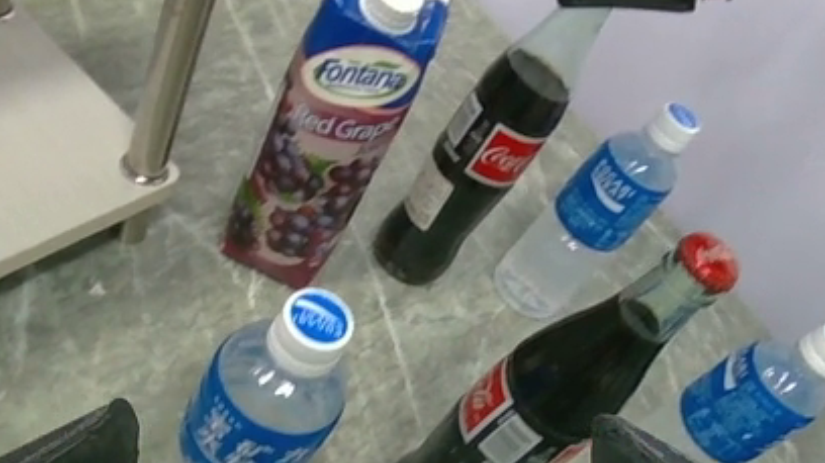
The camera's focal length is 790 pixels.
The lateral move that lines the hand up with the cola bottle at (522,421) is 0.068 m to the right.
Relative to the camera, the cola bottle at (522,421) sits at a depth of 0.385 m.
